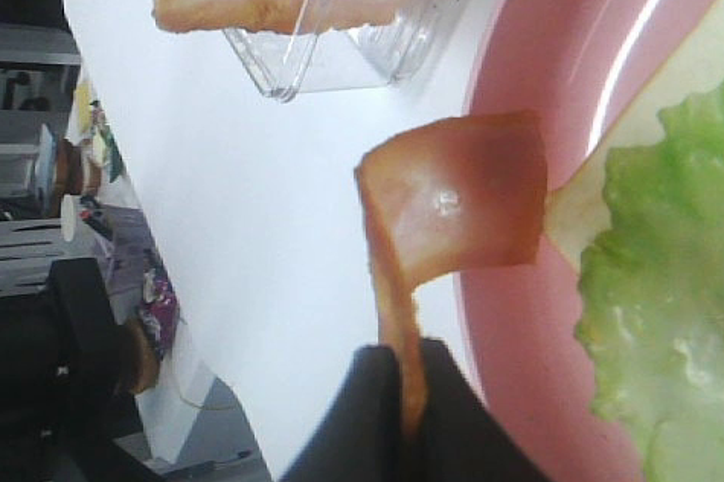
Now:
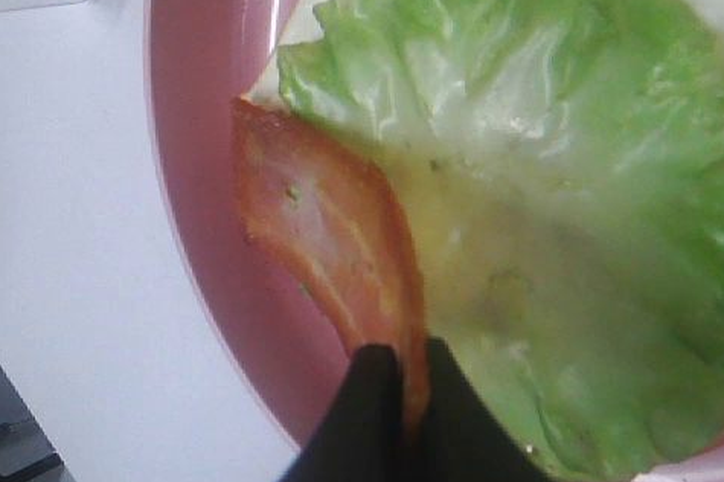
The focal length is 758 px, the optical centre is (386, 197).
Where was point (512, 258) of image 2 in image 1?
out of view
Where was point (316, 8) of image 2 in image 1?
[660, 112]
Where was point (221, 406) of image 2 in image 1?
out of view
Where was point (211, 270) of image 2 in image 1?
[495, 369]
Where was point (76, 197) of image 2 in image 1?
[347, 268]
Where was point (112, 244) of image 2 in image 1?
[374, 319]
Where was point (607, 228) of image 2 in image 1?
out of view
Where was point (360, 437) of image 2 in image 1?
on the gripper
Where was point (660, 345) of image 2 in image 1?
out of view
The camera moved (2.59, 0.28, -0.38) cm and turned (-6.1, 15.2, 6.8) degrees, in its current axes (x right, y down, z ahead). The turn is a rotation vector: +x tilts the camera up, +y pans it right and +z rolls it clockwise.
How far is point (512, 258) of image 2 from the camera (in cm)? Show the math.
Same point in image 1: out of view, so can't triangulate
Depth by eye ≈ 14.6 cm
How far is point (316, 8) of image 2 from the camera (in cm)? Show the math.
Same point in image 1: (660, 112)
Lens distortion: small
Without the rotation = (660, 112) rotated by (6.1, -15.2, -6.8) degrees = (435, 17)
Parallax in x = 435 - 316 = 119 px
Pixels from centre = 435 - 386 = 49 px
Depth = (focal length * move right - pixels from centre * move ahead) / parallax = (758 * 2.59 - 49 * (-0.38)) / 119 = (1963.22 - (-18.62)) / 119 = 1981.84 / 119 = 16.7 cm
